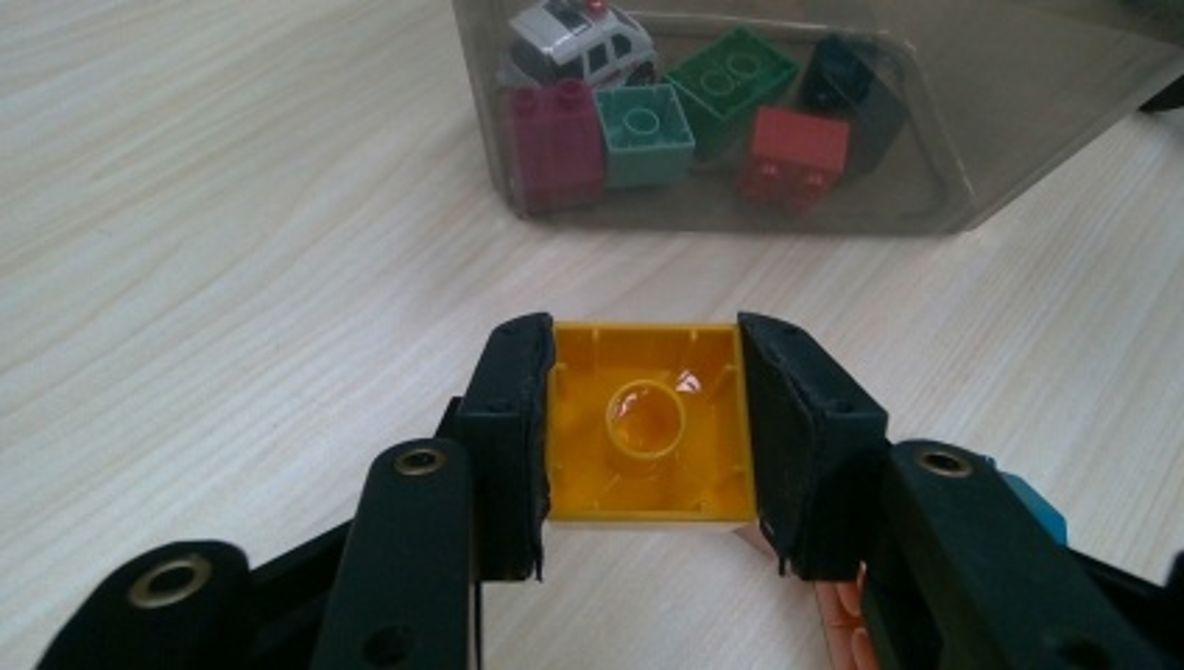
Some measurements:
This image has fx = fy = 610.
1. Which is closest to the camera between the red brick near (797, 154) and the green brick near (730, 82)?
the green brick
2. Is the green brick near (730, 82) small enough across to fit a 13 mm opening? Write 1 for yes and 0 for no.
0
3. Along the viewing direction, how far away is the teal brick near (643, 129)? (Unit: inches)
~7.1 in
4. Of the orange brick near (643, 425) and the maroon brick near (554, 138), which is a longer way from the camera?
the maroon brick
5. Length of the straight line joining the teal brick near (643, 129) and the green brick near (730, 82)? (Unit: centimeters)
~2.9 cm
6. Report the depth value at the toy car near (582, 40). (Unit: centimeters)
~15.1 cm
